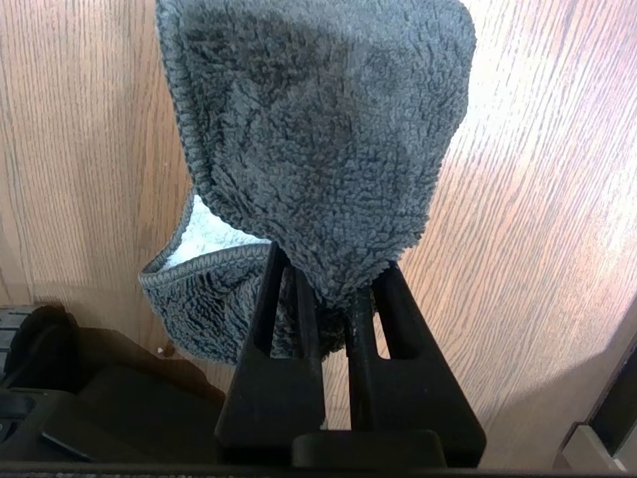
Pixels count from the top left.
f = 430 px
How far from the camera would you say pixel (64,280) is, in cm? around 50.0 centimeters
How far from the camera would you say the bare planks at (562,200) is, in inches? around 19.0 inches
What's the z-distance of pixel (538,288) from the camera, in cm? around 52.8 centimeters
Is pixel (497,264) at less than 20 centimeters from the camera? no
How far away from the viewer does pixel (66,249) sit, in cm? around 48.3 centimeters
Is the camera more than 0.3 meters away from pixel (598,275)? yes
